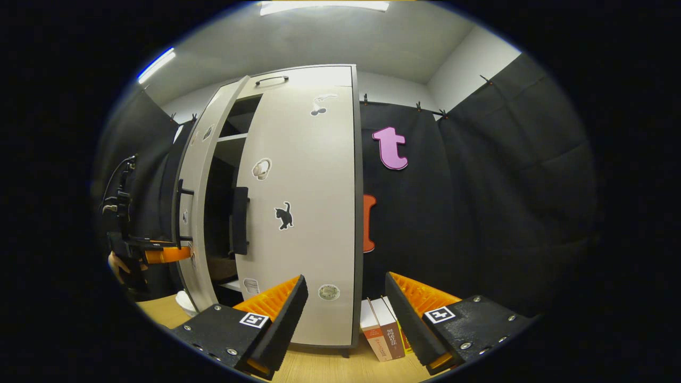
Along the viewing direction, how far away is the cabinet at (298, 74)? 447 mm
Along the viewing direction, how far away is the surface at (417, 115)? 1073 mm
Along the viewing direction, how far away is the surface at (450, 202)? 889 mm
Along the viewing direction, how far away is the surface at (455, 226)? 860 mm
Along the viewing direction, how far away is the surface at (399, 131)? 1023 mm
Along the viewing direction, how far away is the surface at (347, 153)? 330 mm
